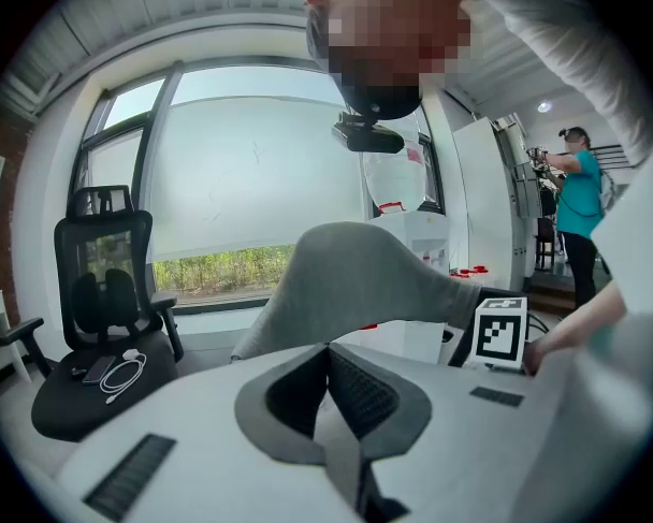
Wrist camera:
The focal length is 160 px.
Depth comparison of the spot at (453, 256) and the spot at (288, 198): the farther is the spot at (453, 256).
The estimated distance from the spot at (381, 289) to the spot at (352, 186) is 41 inches.
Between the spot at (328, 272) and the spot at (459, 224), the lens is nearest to the spot at (328, 272).
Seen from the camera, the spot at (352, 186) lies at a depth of 47 inches.
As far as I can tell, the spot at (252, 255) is 40 inches from the camera.
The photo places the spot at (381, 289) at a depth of 15 inches.
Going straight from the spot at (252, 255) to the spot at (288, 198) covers 18 inches.
